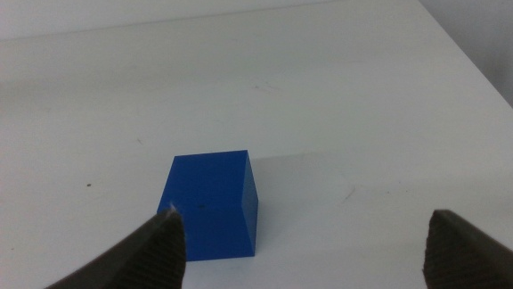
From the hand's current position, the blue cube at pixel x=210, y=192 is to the left.
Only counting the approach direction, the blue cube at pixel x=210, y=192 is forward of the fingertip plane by 12 centimetres.
